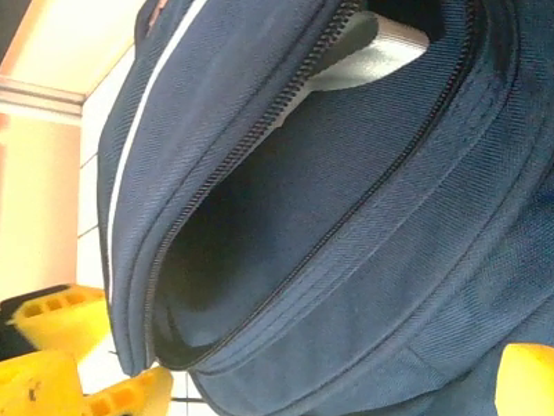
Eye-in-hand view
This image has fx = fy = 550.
Which one is deeper in the image, the spot at pixel (137, 411) or the spot at pixel (513, 80)? Answer: Between the spot at pixel (513, 80) and the spot at pixel (137, 411), the greater distance from the camera belongs to the spot at pixel (137, 411).
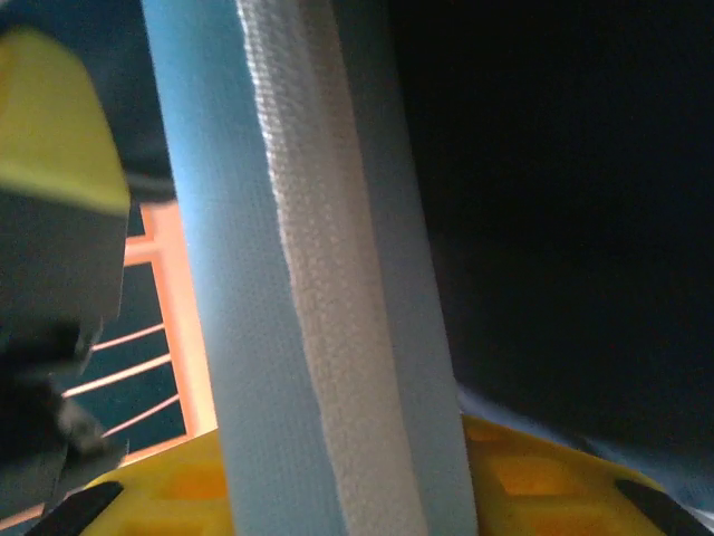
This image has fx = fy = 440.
Which one is deeper in the image, the spot at pixel (228, 78) or the spot at pixel (46, 299)? Answer: Between the spot at pixel (46, 299) and the spot at pixel (228, 78), the greater distance from the camera belongs to the spot at pixel (46, 299).
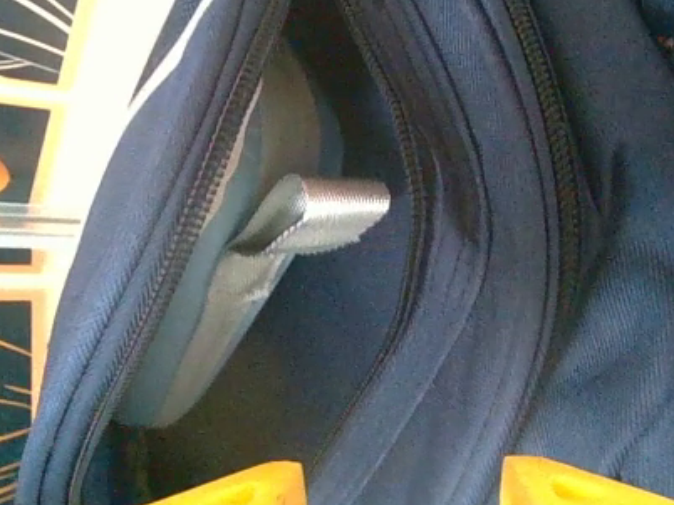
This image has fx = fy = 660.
Which one is deeper in the image, the spot at pixel (220, 289) or the spot at pixel (248, 473)? Answer: Between the spot at pixel (248, 473) and the spot at pixel (220, 289), the greater distance from the camera belongs to the spot at pixel (220, 289).
